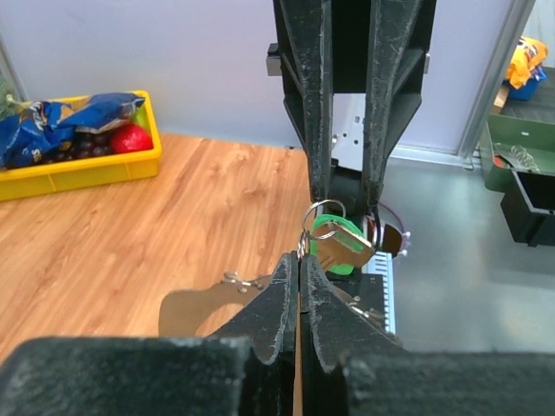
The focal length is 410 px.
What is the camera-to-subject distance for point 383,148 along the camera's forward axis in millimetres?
146

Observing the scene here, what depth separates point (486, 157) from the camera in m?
0.815

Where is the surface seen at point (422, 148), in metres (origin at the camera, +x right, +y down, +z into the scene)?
(0.315, -0.130, 0.877)

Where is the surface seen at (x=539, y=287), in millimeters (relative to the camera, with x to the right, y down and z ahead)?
(404, 123, 606)

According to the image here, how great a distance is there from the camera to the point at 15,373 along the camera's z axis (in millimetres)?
34

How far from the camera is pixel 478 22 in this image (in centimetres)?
70.5

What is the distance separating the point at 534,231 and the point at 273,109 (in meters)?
0.556

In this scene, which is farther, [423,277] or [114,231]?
[114,231]

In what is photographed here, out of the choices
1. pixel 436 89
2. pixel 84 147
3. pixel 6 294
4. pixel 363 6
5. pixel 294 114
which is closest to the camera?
pixel 363 6

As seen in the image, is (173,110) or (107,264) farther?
(173,110)

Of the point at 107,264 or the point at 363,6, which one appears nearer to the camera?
the point at 363,6

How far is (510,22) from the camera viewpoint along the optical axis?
0.688 m

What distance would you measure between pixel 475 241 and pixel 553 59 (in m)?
3.713

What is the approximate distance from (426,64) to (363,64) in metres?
0.031

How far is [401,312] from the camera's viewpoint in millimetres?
569

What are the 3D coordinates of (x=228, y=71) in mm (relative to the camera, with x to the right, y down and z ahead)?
(-98, -281, 861)

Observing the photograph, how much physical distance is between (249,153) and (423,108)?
1.204 feet

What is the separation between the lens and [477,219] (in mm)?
721

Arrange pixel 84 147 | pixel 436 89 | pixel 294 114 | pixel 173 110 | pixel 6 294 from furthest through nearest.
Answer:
pixel 173 110, pixel 436 89, pixel 84 147, pixel 6 294, pixel 294 114

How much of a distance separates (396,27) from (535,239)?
655 millimetres

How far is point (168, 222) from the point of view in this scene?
697mm

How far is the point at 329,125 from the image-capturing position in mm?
150

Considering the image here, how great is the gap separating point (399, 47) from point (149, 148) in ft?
2.243
